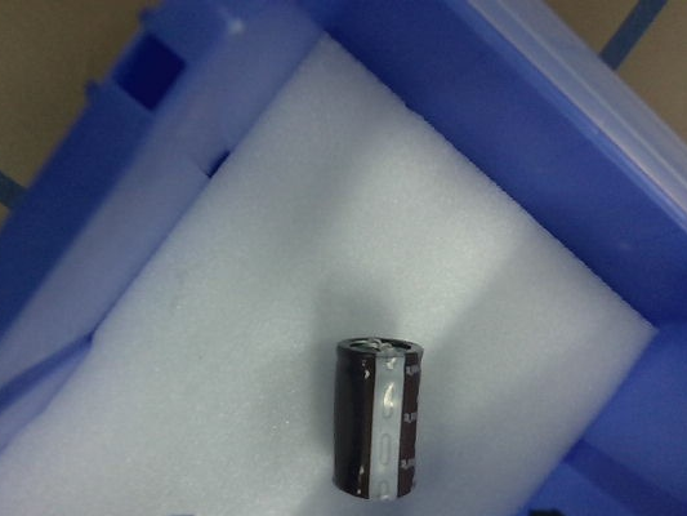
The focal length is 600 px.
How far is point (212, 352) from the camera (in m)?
0.23
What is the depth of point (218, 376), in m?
0.23
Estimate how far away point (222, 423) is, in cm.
23.7
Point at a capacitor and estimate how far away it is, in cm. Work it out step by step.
Location: (378, 368)
Opposite edges: (370, 498), (380, 338)
Span in pixels = √((380 − 370)² + (498 − 338)²) = 160 px
True span ≈ 5.9 cm
Depth = focal length × true span ÷ span in pixels = 600 × 5.9 ÷ 160 = 22.1 cm
